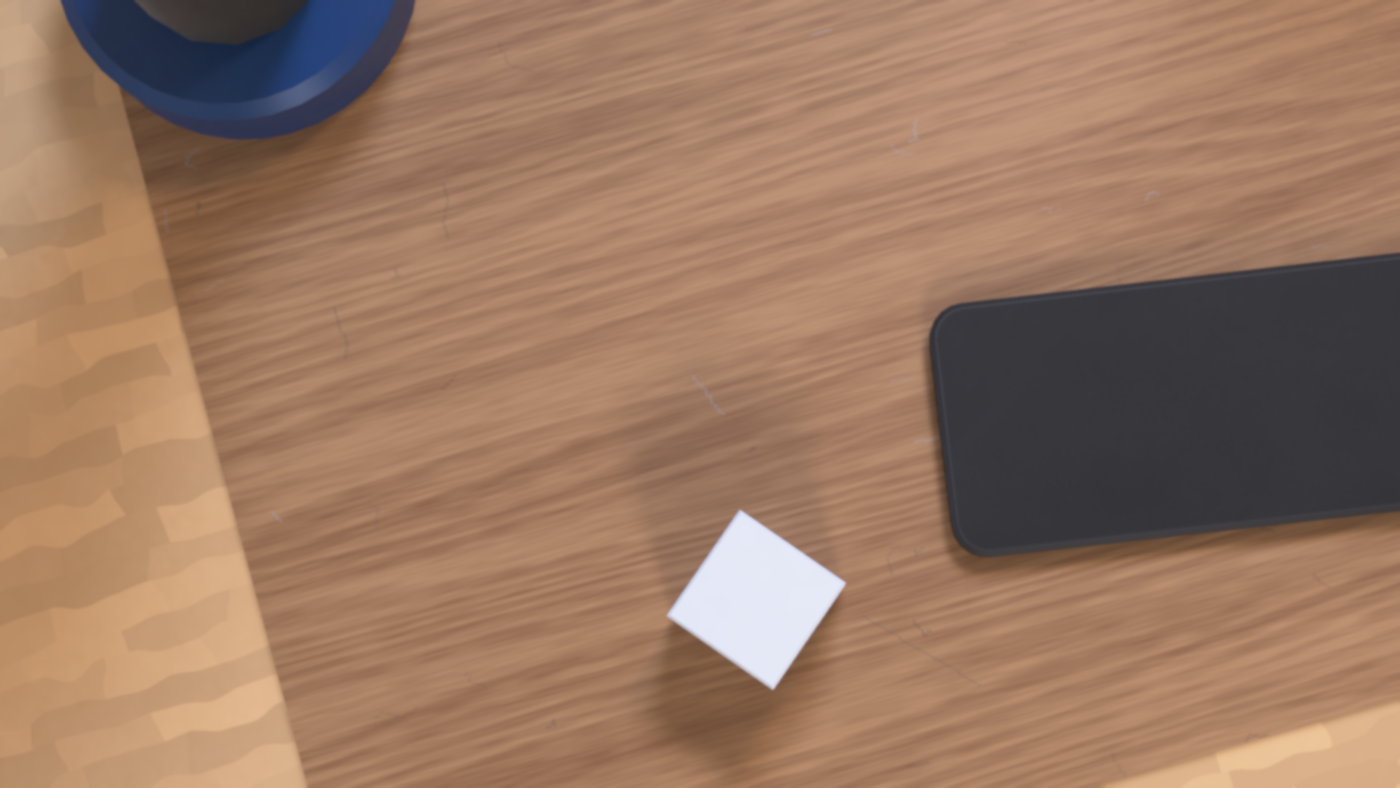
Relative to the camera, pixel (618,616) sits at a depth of 759 millimetres.
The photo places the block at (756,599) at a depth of 724 millimetres.
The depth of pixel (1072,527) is 748 millimetres.
